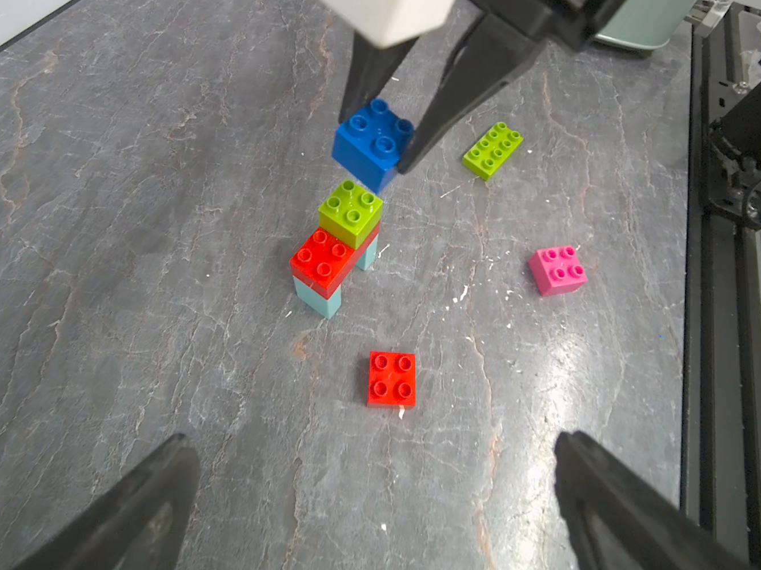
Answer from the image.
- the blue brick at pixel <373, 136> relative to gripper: 1 mm left; 42 mm up; 122 mm forward
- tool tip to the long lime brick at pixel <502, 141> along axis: 320 mm
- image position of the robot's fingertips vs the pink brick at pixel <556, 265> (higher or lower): Lower
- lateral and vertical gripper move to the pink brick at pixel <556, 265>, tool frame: 146 mm right; 76 mm down
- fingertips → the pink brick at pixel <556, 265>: 261 mm
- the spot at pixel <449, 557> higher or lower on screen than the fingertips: Lower
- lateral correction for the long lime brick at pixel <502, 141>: Right
